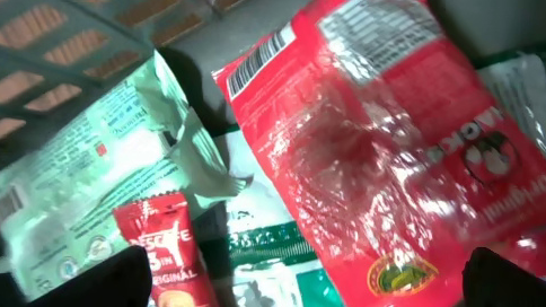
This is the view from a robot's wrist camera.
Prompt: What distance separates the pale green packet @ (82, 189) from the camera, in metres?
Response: The pale green packet @ (82, 189) sits about 0.18 metres away.

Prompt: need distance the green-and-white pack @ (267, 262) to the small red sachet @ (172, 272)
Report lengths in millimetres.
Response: approx 44 millimetres

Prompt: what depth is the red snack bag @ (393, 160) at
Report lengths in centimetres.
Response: The depth is 13 centimetres.

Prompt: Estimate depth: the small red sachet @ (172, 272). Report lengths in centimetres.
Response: Approximately 17 centimetres.

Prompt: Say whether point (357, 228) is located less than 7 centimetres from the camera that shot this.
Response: No.

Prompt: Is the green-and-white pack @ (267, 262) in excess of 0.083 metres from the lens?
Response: Yes.

